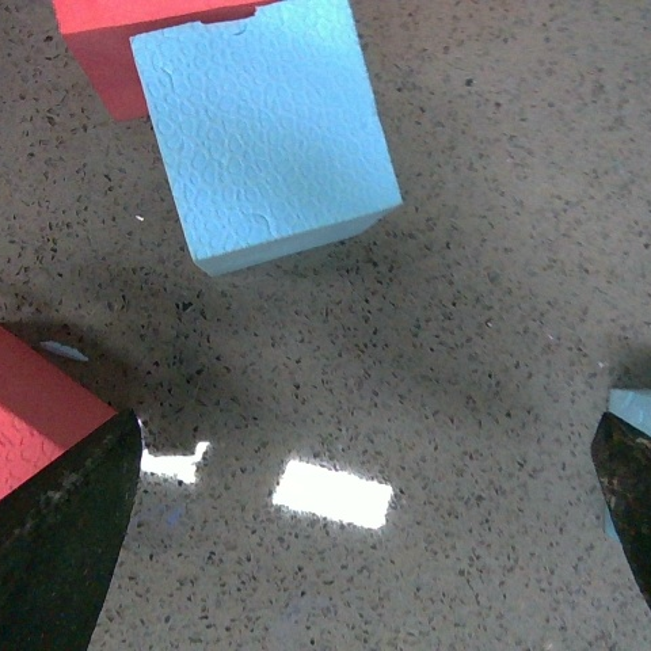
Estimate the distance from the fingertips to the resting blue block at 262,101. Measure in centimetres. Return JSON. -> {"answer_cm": 8.8}
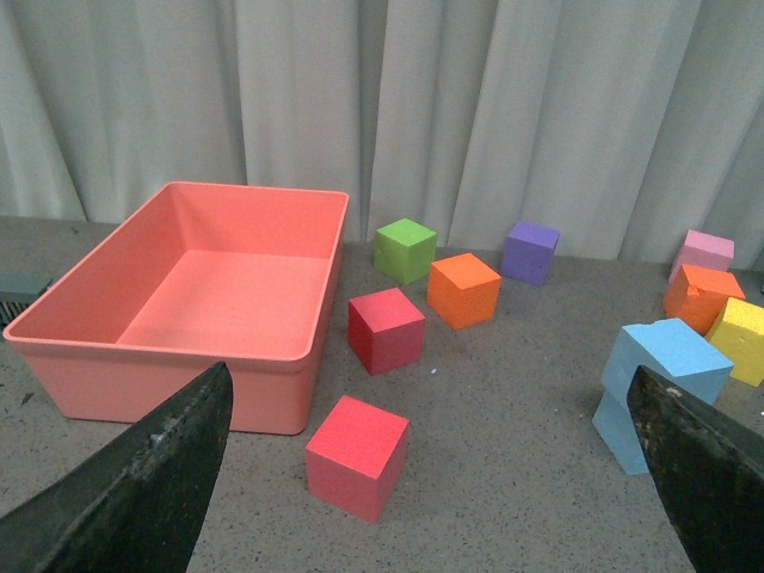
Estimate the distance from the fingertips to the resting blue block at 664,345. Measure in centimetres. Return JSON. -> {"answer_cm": 33.8}
